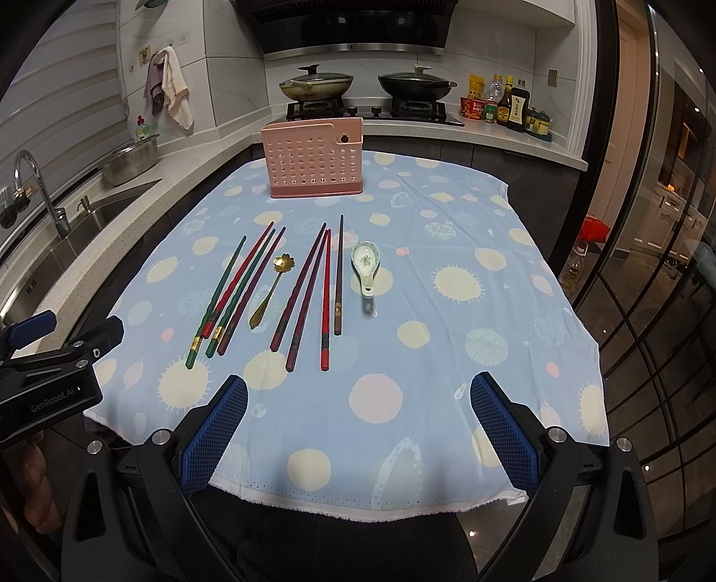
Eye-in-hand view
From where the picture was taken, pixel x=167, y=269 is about 0.367 meters away.
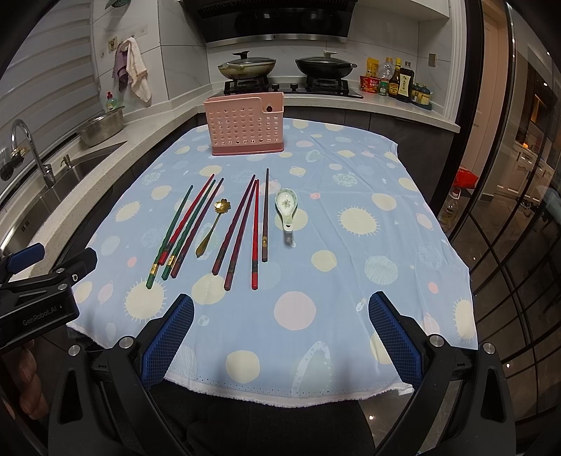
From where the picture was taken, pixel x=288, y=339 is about 0.208 meters away.
